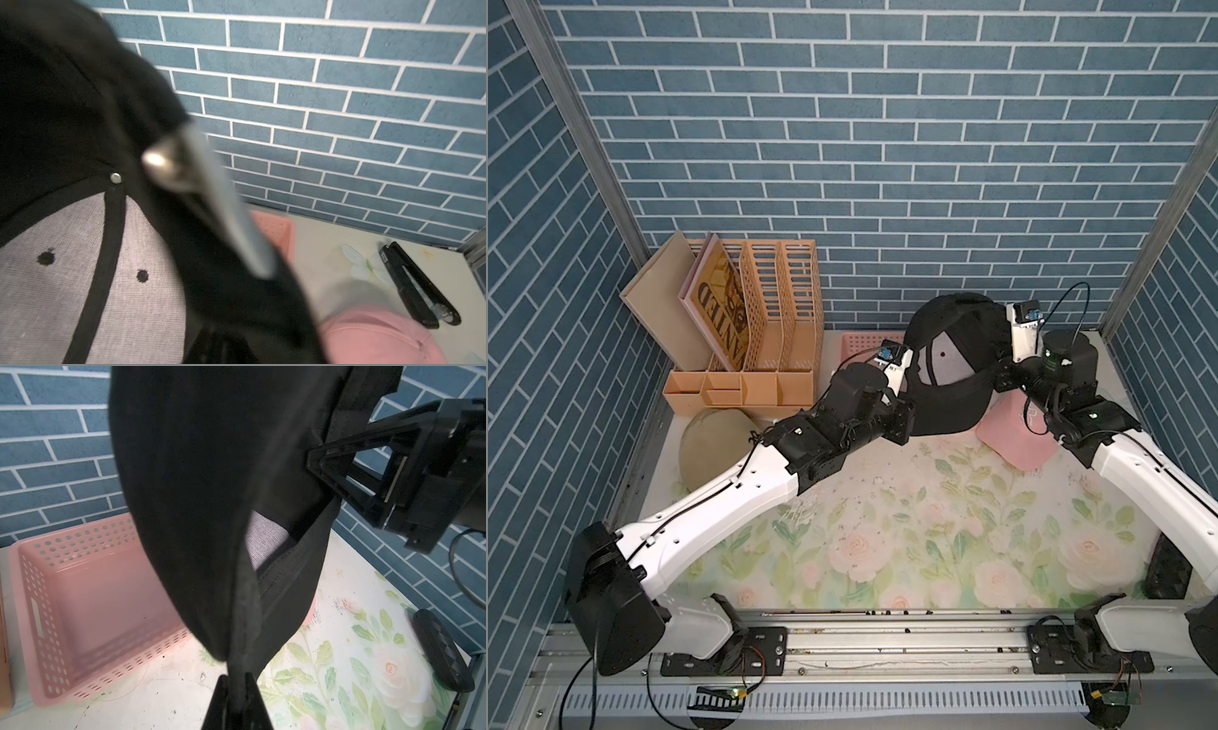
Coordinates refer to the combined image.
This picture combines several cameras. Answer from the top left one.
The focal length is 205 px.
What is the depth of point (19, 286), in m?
0.116
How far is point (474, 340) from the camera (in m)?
0.358
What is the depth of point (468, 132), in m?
0.335
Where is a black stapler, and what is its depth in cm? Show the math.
Position in the image: (418, 283)
Opposite edges: (402, 301), (428, 278)
Apparent span = √((428 - 402)² + (301 - 278)²) = 35 px
Real span ≈ 6.4 cm
Depth = focal length × real span / apparent span = 205 × 6.4 / 35 = 37.5 cm
